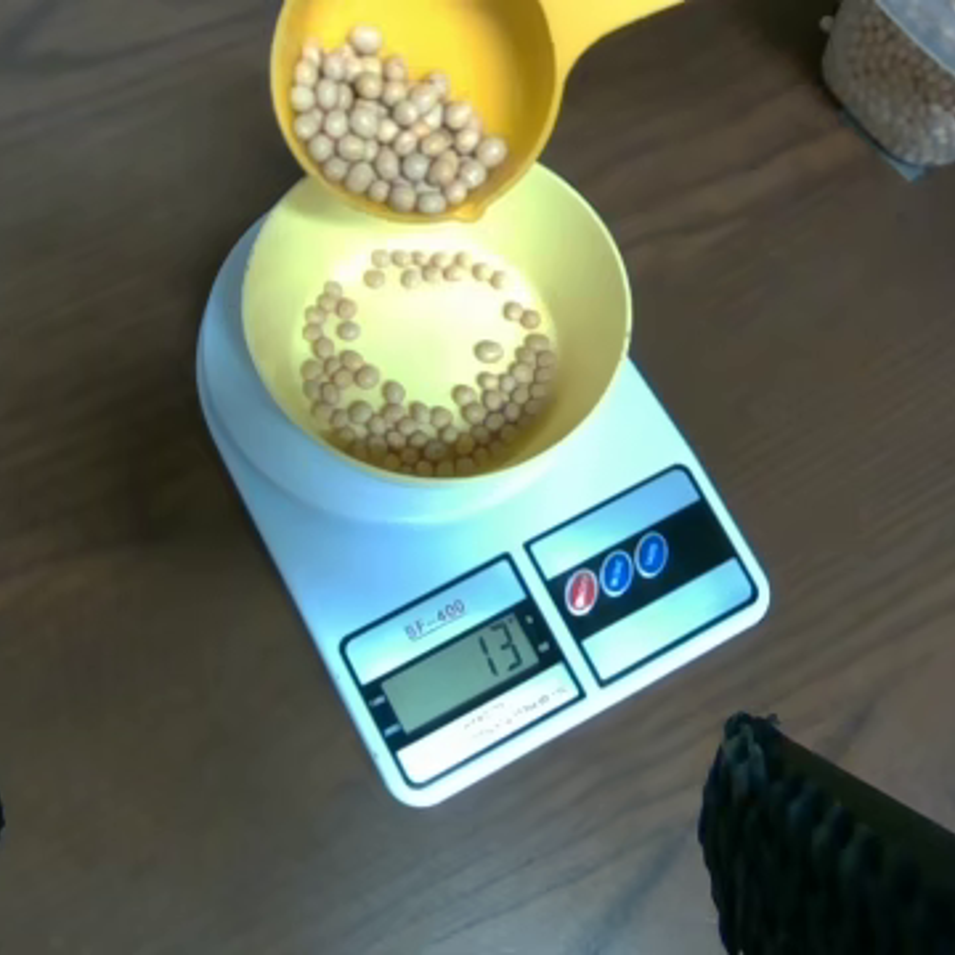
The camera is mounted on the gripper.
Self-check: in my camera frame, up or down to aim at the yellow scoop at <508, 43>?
Up
